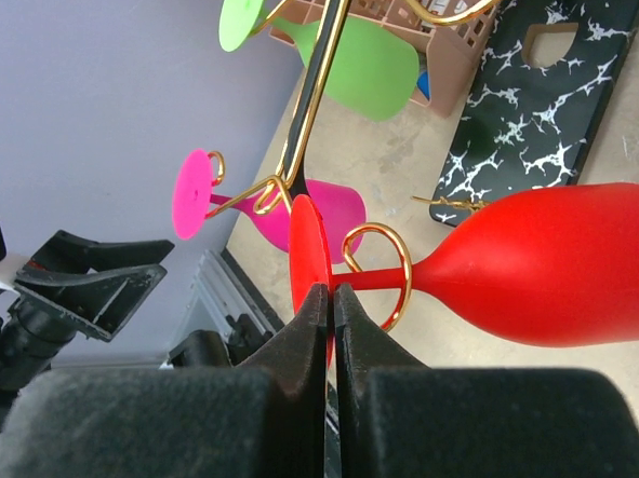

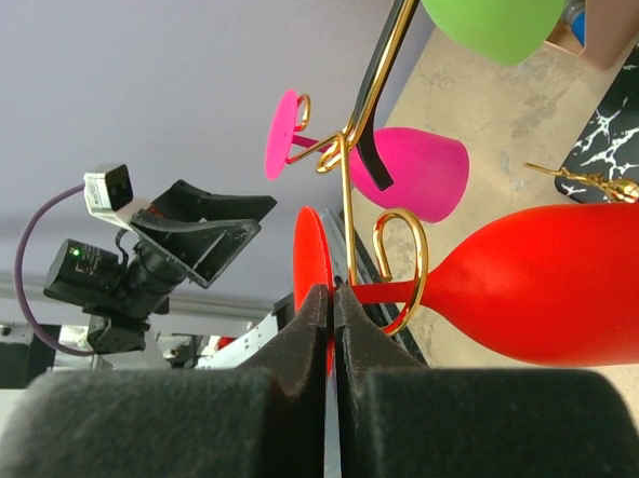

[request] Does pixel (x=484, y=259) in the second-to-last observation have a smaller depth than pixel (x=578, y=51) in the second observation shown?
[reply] Yes
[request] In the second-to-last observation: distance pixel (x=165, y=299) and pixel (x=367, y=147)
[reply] ~552mm
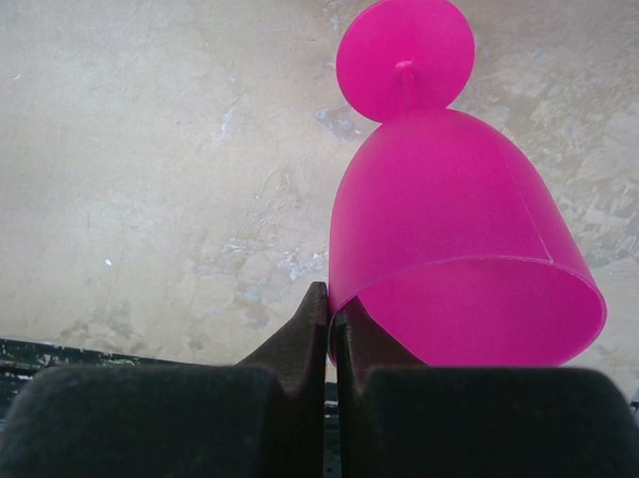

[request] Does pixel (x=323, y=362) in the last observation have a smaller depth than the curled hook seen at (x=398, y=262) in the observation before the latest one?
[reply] Yes
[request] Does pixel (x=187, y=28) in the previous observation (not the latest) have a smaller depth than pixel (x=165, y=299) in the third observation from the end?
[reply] Yes
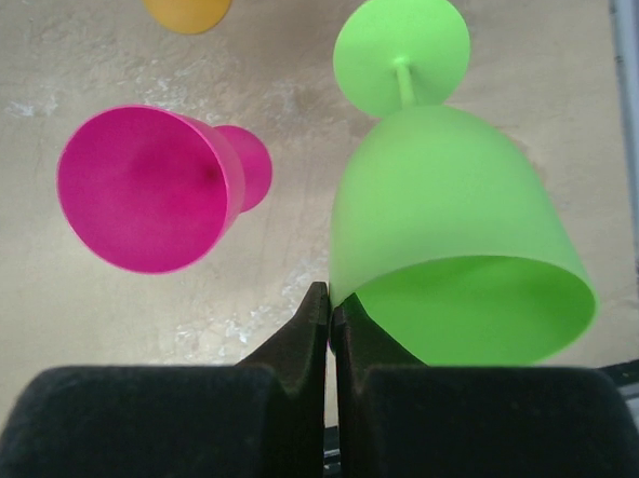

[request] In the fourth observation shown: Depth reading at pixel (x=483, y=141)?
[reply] ~129mm
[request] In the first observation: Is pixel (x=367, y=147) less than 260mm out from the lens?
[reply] No
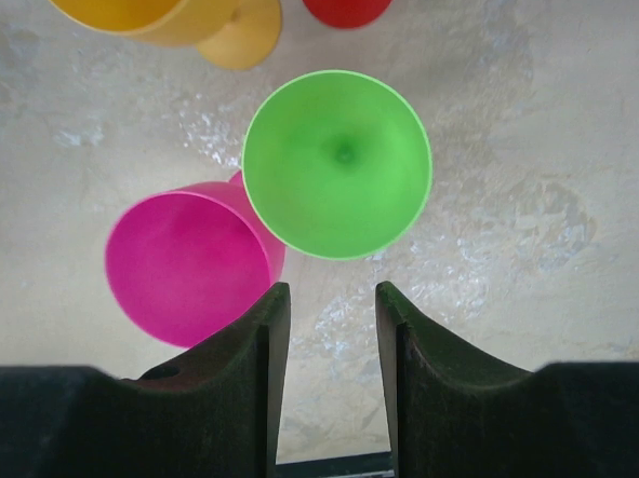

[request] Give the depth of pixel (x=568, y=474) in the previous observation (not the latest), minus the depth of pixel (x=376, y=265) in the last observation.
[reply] -339mm
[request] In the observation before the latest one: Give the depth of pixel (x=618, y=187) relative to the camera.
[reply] ~357mm
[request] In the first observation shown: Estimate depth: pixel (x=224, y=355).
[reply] ~625mm
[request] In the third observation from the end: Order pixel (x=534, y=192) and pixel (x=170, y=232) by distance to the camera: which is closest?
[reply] Pixel (x=534, y=192)
